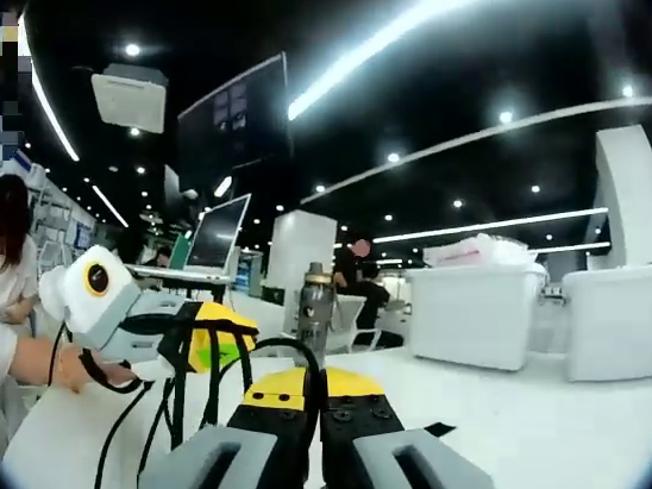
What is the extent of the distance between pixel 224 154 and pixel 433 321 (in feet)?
2.754

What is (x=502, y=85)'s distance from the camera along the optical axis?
164.2cm

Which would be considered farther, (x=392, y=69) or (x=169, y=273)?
(x=392, y=69)

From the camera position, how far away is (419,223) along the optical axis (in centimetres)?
521.2

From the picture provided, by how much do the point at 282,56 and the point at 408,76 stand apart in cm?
202.5

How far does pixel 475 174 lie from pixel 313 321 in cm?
378.7

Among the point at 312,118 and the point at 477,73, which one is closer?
the point at 477,73

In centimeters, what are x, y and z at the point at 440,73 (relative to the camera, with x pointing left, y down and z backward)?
(-111.5, -165.4, -182.9)

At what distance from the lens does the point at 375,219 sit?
5488mm

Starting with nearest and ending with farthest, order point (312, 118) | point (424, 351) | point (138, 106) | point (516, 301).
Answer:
1. point (516, 301)
2. point (424, 351)
3. point (138, 106)
4. point (312, 118)

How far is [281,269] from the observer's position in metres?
4.867

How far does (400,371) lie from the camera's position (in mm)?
541

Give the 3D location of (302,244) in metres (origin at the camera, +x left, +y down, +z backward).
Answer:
(0.470, -0.001, -5.115)

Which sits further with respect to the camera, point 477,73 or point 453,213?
point 453,213

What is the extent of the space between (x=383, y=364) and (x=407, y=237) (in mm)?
4937

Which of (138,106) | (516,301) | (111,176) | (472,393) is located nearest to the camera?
(472,393)

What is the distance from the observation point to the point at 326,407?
73 millimetres

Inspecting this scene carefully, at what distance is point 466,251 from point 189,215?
1.626m

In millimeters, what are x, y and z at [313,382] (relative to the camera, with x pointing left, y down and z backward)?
(5, 59, -97)

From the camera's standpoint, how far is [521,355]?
0.441 m

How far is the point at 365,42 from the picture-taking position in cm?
135.7

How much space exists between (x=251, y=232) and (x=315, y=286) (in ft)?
18.311

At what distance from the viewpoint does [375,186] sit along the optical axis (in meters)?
4.287
